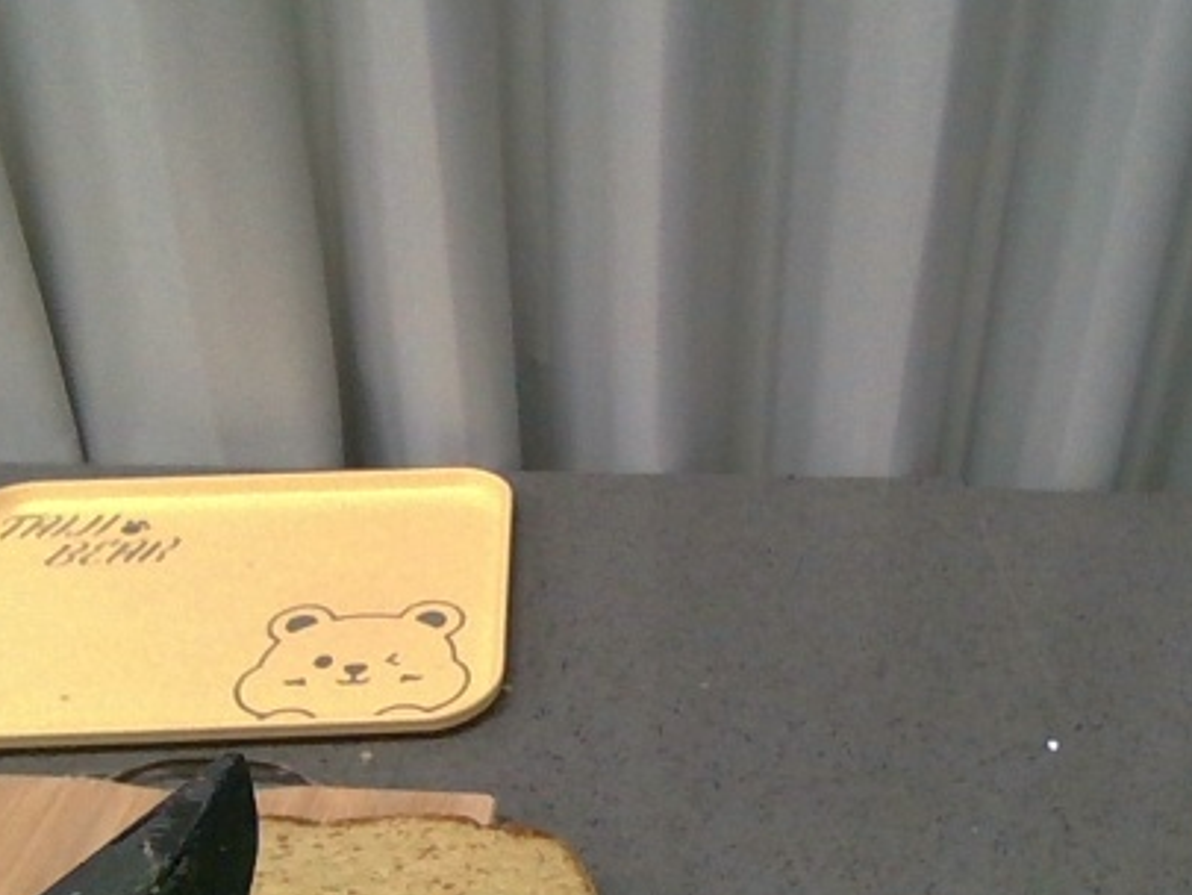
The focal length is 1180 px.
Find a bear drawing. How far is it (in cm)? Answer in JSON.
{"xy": [366, 663], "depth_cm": 55.5}
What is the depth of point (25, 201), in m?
0.671
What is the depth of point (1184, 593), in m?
0.610
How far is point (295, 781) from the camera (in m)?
0.489
